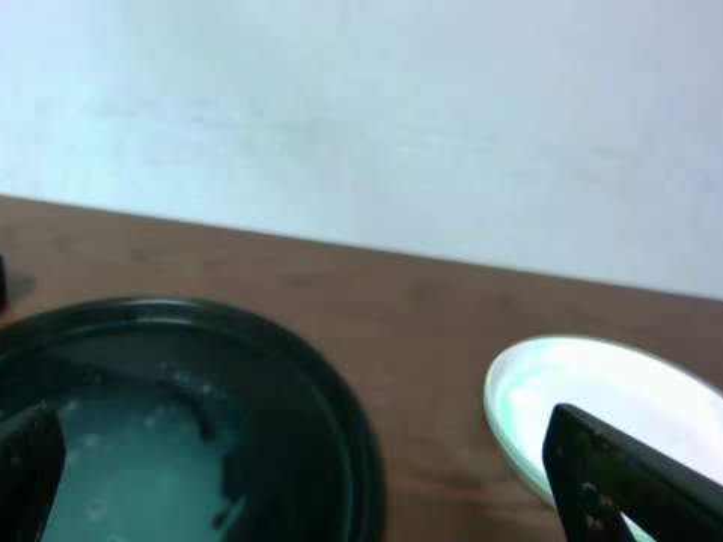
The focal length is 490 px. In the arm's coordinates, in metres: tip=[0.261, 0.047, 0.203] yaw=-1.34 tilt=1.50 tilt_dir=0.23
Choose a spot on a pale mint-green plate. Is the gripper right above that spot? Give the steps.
Pale mint-green plate: pixel (601, 399)
Going straight down, the gripper lands: below the image
Offset right in the image ≈ 0.247 m
Offset up in the image ≈ 0.226 m
Image right, in the arm's axes = (cos(yaw), sin(yaw)) = (cos(-1.34), sin(-1.34)) = (0.229, -0.973)
Image up, in the arm's axes = (-sin(yaw), cos(yaw)) = (0.973, 0.229)
Move = offset right × image right + offset up × image up = 0.247 × (0.229, -0.973) + 0.226 × (0.973, 0.229) = (0.276, -0.189) m
Target = tip + move = (0.261, 0.047) + (0.276, -0.189) = (0.537, -0.142) m
Length of the move = √(0.276² + (-0.189)²) = 0.335 m
Lined up (within 0.02 m)? 0.335 ≥ 0.02, so no
